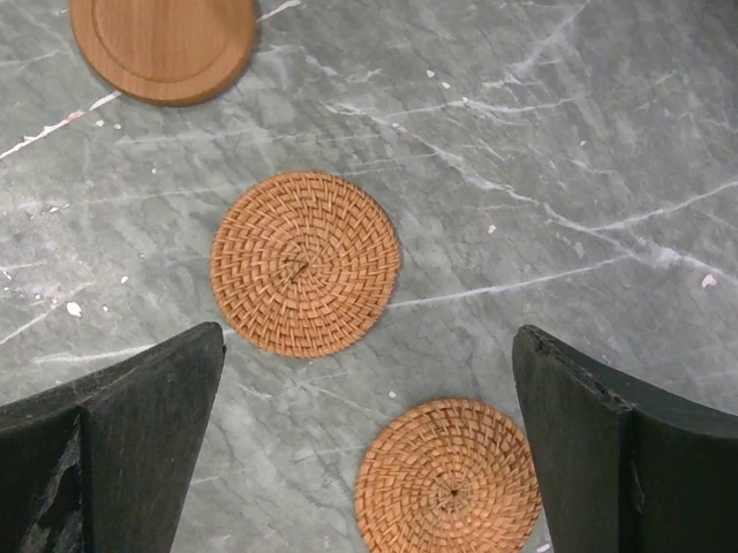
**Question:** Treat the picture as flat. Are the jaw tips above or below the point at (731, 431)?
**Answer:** Above.

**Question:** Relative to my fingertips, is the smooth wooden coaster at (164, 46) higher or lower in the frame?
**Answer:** Higher.

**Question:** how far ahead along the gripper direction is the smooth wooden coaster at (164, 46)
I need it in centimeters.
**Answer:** 17.0 centimeters.

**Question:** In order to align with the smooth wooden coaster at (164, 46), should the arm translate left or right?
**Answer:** Left.

